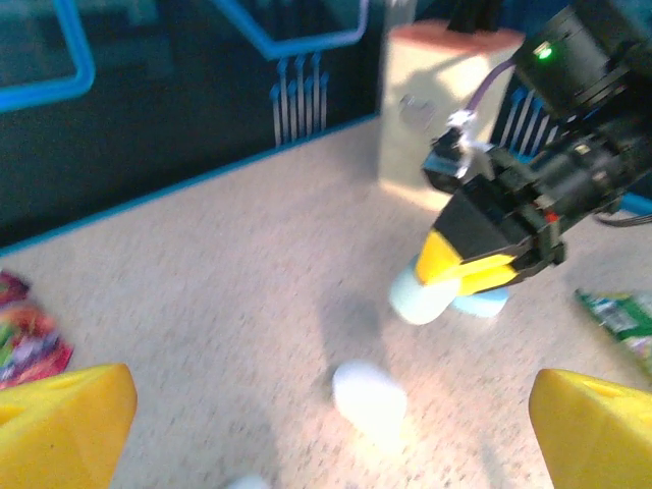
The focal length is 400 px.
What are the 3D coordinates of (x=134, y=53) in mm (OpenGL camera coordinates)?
(-232, 231, -477)

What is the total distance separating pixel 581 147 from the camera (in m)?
0.269

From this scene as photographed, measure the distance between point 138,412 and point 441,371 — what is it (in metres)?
0.248

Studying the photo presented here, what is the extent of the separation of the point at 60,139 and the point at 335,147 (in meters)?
0.402

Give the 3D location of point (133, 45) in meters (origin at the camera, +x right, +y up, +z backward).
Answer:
(-0.231, 0.239, -0.473)

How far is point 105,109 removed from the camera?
0.483 metres

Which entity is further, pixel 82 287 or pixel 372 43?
pixel 372 43

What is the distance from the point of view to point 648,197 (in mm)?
586

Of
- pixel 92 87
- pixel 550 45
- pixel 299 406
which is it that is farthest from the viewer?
pixel 92 87

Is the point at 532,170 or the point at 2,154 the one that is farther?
the point at 2,154

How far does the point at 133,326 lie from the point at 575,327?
1.383 feet

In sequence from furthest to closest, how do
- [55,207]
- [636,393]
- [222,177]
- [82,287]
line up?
[222,177] > [55,207] > [82,287] > [636,393]

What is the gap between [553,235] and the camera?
0.262 m

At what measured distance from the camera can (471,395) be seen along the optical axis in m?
0.322

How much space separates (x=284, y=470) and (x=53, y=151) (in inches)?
17.37

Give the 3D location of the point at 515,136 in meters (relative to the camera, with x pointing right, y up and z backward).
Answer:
(0.333, 0.189, -0.691)

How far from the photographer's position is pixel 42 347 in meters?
0.318

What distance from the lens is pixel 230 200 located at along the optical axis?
0.546 metres

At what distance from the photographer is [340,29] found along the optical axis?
0.678 meters

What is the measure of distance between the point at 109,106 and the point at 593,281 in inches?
23.73

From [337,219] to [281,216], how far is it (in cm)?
7.3

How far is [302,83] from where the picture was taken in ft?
2.214

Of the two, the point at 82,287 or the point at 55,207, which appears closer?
the point at 82,287
